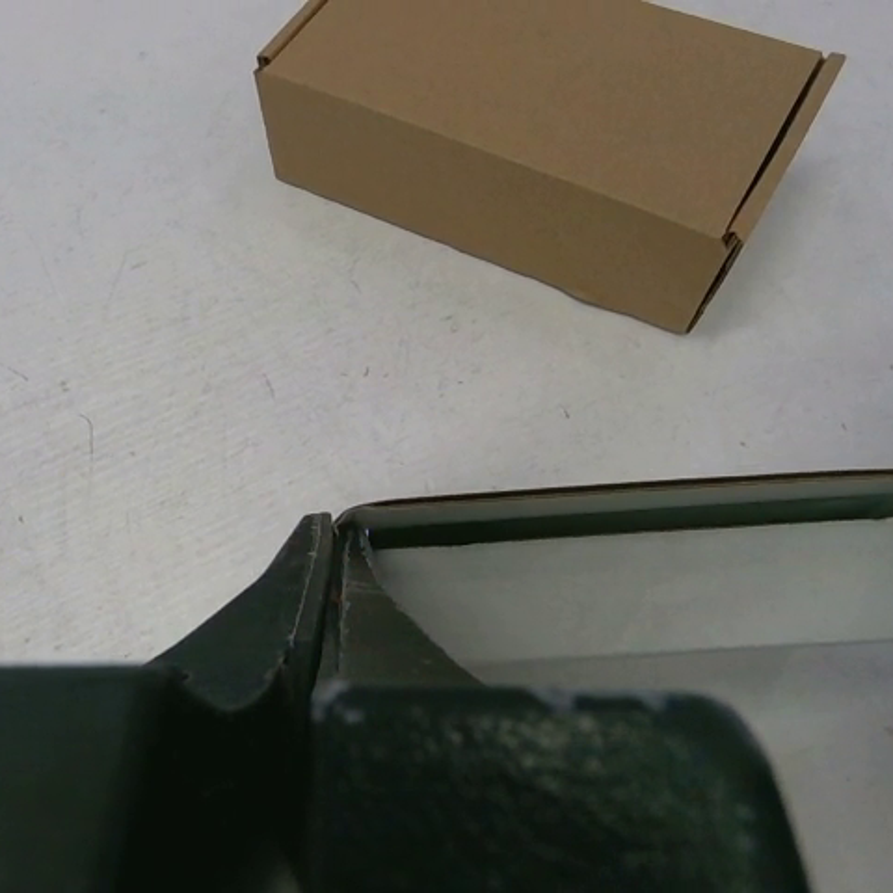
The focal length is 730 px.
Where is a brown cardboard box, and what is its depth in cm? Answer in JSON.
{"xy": [599, 147], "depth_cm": 23.3}
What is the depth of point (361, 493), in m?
0.25
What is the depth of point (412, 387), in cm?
26.1
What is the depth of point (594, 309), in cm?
26.7
